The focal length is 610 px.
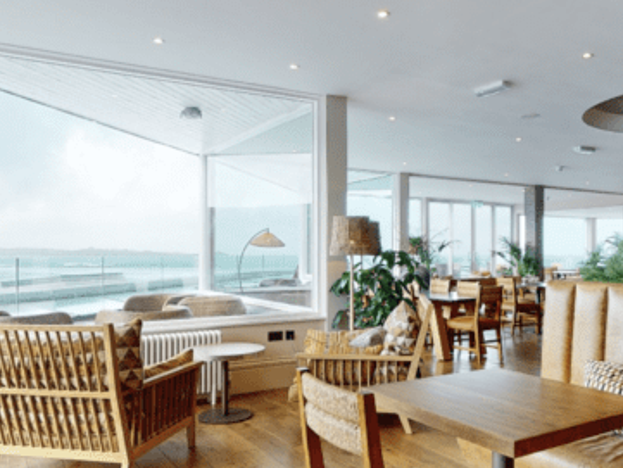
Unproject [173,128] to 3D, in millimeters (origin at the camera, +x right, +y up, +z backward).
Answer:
(-1273, 970, -5966)

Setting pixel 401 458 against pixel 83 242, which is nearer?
pixel 401 458

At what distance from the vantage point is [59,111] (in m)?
5.47

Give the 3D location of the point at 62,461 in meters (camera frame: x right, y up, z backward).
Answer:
(-1.45, -1.35, -3.62)

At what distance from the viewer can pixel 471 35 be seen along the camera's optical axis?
4.35 m

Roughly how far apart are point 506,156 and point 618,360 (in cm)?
677

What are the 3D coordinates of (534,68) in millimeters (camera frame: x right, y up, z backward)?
(1863, 1359, -5036)

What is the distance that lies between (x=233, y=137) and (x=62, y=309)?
2.29m

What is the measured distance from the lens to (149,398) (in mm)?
3296

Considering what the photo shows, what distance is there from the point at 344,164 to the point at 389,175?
466 cm

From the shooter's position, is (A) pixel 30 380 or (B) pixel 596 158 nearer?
(A) pixel 30 380

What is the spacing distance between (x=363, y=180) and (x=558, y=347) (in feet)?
25.8

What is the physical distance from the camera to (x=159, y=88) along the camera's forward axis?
18.1ft

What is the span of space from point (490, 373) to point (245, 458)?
1.84m

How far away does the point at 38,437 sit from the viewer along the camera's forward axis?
3255mm

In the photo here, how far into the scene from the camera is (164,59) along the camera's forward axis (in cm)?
500

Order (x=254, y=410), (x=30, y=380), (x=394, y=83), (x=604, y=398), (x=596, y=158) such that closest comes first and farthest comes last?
1. (x=604, y=398)
2. (x=30, y=380)
3. (x=254, y=410)
4. (x=394, y=83)
5. (x=596, y=158)

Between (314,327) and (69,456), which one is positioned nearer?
(69,456)

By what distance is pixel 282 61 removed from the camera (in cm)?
495

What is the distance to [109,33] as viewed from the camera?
14.6 ft

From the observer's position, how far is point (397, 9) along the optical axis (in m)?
3.96

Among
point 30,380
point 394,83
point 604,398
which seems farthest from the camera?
point 394,83

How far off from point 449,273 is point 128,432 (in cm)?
1024
